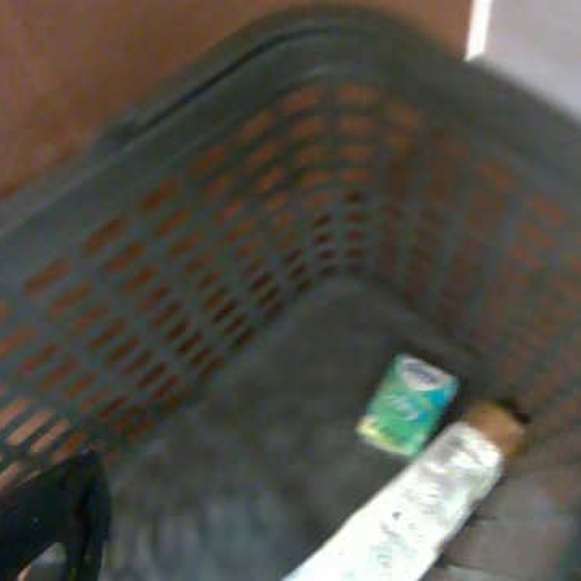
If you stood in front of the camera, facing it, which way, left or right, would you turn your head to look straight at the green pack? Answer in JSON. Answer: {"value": "left"}
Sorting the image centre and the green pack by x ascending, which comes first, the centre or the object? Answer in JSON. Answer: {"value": "the centre"}
